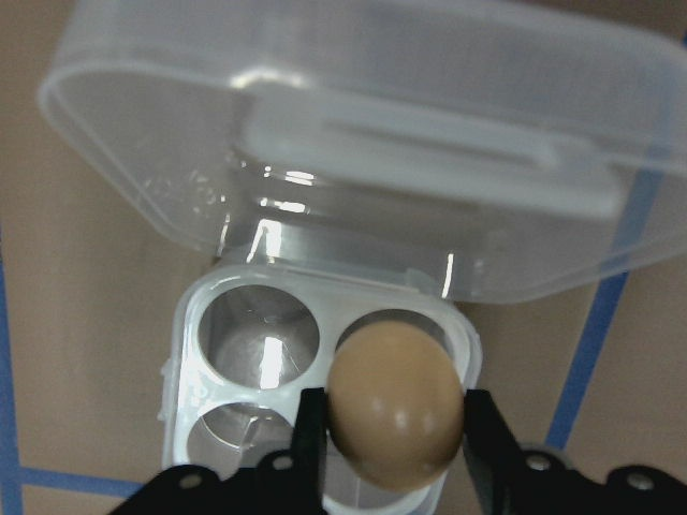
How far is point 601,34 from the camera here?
0.520 feet

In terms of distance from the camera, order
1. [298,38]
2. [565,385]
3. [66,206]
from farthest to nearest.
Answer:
[565,385]
[66,206]
[298,38]

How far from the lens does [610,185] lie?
0.17 m

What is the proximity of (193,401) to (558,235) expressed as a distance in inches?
5.78

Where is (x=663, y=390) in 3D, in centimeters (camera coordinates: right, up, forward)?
(13.4, -5.6, 21.0)

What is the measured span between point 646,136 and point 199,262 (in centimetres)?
16.5

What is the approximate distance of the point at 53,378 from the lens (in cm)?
20.5

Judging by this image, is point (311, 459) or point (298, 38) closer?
point (311, 459)

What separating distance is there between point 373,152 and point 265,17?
0.05 m

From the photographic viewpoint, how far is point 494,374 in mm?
207

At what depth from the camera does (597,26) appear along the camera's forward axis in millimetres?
158

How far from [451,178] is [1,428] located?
0.707 ft

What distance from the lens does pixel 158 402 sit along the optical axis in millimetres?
210

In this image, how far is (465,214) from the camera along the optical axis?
0.18 metres

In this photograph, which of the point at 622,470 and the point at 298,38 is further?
the point at 298,38

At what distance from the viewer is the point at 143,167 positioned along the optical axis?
6.88 inches

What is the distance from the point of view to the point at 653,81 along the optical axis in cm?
16.4

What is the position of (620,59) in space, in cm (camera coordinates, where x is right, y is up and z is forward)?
(8.8, 6.4, 16.0)

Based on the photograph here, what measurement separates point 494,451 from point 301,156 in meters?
0.11

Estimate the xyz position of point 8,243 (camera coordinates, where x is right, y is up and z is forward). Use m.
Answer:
(-0.127, 0.006, 0.186)

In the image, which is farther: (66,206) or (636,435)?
(636,435)

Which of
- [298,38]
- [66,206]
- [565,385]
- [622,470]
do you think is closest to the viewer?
[622,470]

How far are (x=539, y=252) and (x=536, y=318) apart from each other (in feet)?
0.09
